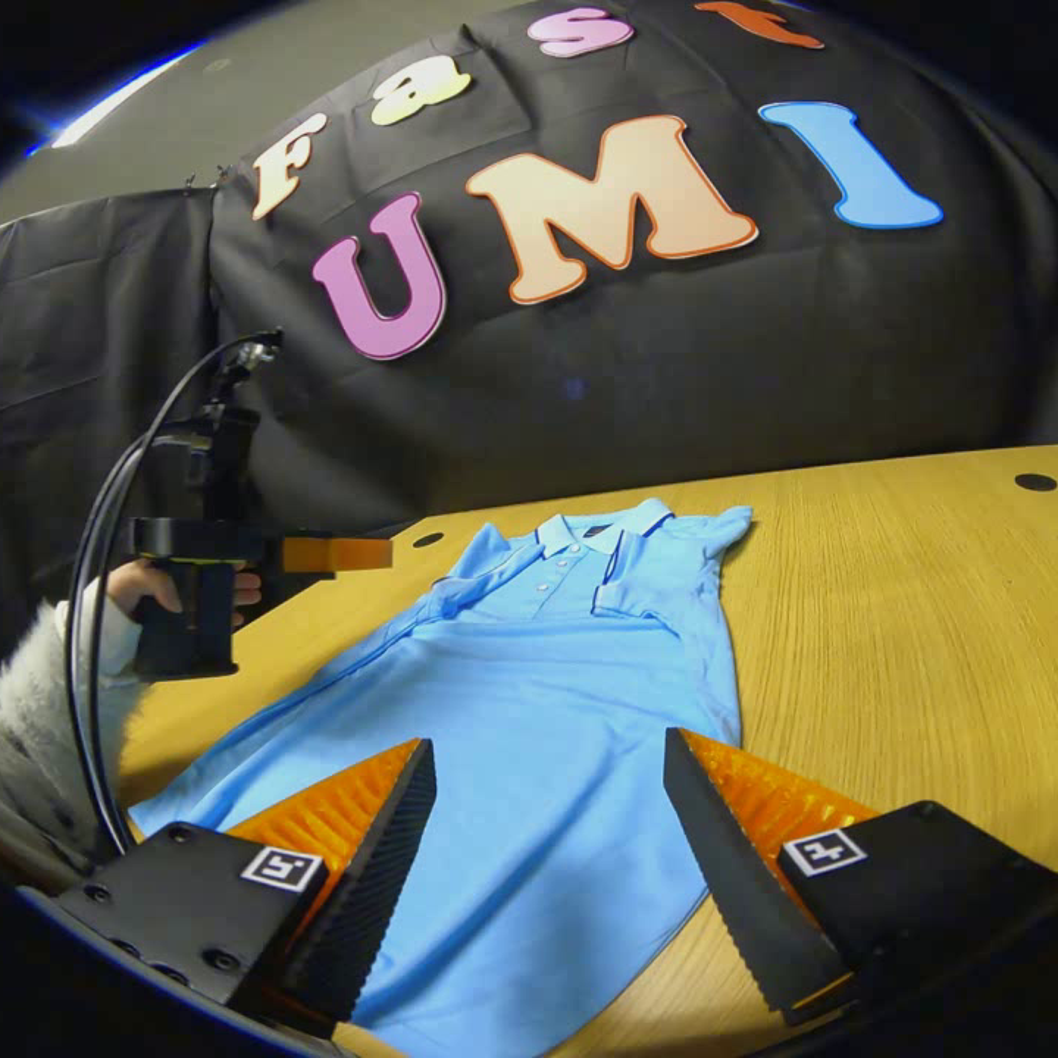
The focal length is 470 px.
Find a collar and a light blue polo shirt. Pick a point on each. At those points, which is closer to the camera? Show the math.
Collar: at (638, 519), depth ≈ 52.1 cm
Light blue polo shirt: at (553, 656), depth ≈ 33.6 cm
Depths: 33.6 < 52.1
Closer to the camera: light blue polo shirt
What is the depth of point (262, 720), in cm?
32.0
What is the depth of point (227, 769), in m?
0.27
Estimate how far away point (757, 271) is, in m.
0.46
